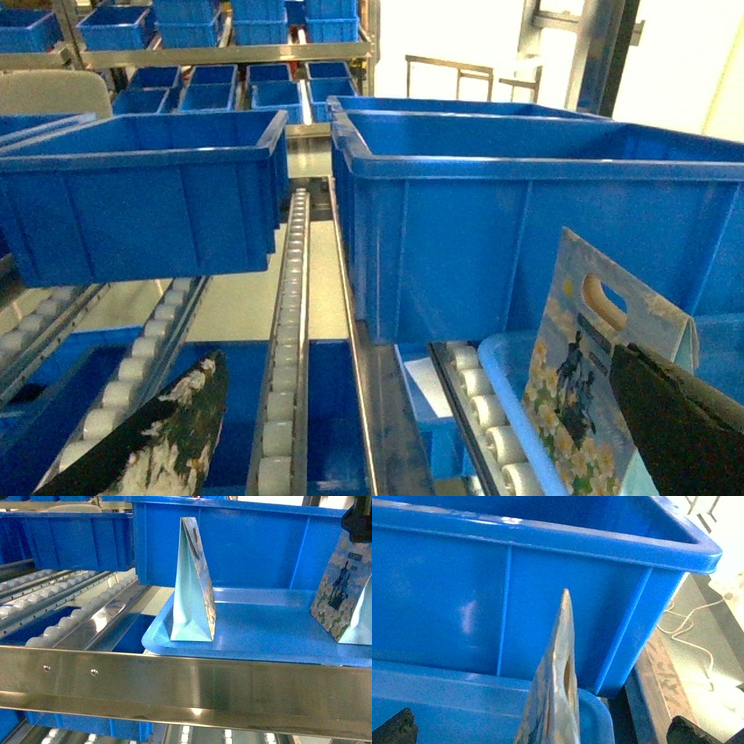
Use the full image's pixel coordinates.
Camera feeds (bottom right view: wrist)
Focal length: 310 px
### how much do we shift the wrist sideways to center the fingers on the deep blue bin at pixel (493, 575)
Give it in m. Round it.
0.03 left

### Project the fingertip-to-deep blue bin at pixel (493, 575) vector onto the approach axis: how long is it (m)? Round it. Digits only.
0.14

